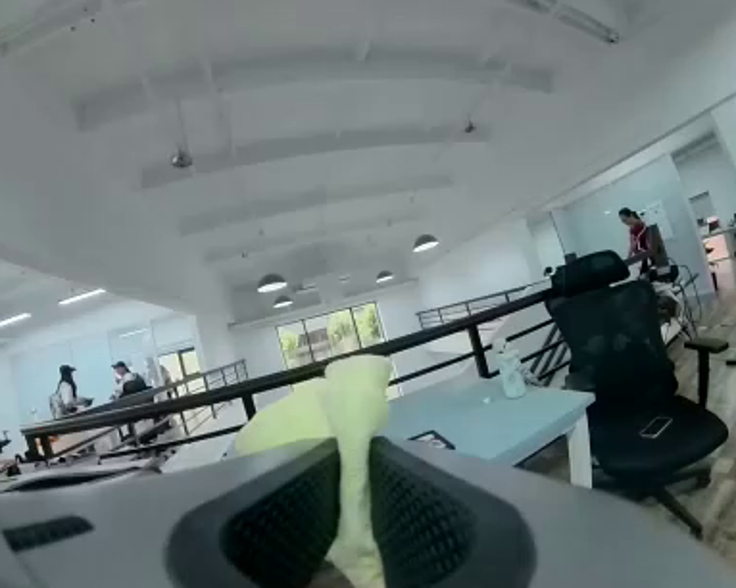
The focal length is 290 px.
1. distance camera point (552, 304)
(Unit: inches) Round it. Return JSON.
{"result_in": 74}
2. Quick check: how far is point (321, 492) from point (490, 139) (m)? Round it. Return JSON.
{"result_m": 6.12}
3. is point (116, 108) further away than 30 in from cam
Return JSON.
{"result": true}
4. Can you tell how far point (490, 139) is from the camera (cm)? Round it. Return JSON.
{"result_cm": 485}
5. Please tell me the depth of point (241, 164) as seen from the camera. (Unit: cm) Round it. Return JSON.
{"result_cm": 374}
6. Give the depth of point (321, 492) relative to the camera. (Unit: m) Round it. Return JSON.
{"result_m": 0.08}
